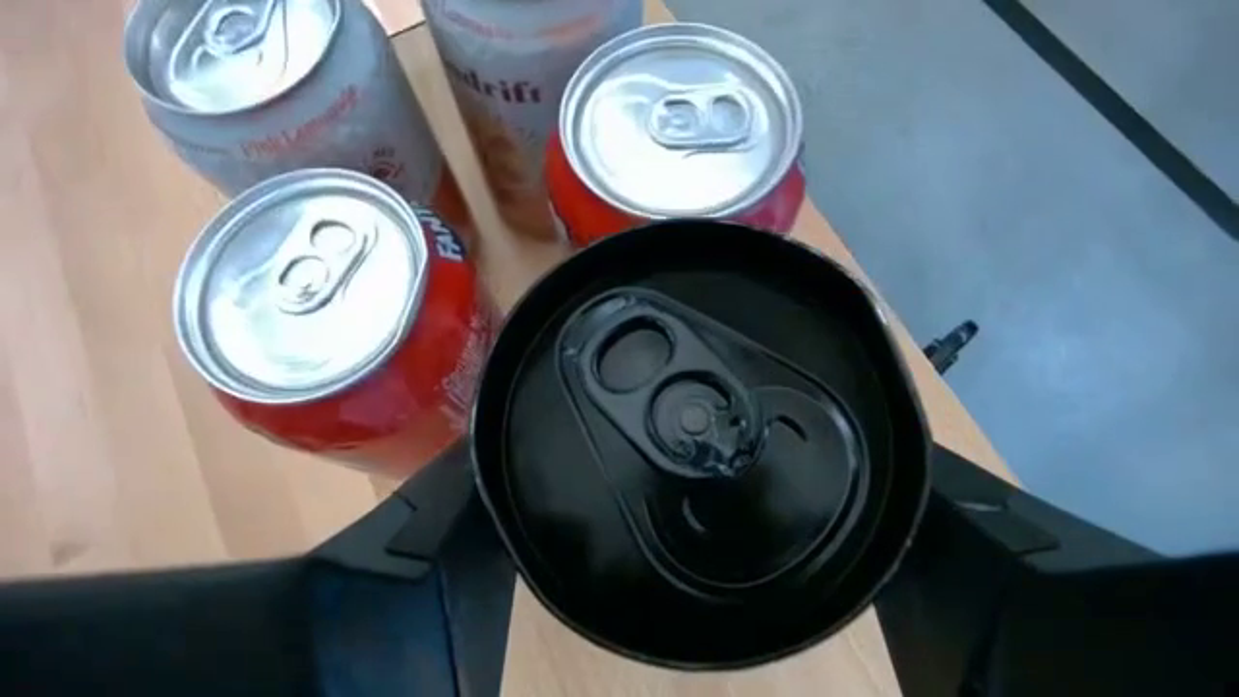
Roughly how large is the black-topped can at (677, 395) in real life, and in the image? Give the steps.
True size ≈ 5.5 cm
Opposite edges: (604, 240), (797, 648)
Apparent size = √((797 − 604)² + (648 − 240)²) = 451 px
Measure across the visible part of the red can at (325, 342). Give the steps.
True size ≈ 6.0 cm
Opposite edges: (293, 445), (376, 181)
Apparent size = √((376 − 293)² + (445 − 181)²) = 277 px
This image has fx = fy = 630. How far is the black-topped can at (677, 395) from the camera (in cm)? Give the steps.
Distance from the camera = focal length × true size ÷ apparent size = 630 × 5.5 ÷ 451 = 7.7 cm
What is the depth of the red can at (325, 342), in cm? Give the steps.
Distance from the camera = focal length × true size ÷ apparent size = 630 × 6.0 ÷ 277 = 13.6 cm
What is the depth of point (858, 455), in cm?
7.7
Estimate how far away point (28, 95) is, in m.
0.503
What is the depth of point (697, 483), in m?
0.075
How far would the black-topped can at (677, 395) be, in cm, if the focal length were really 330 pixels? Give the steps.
Distance from the camera = focal length × true size ÷ apparent size = 330 × 5.5 ÷ 451 = 4.0 cm
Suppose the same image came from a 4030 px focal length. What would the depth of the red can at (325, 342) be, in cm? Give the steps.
Distance from the camera = focal length × true size ÷ apparent size = 4030 × 6.0 ÷ 277 = 87.3 cm
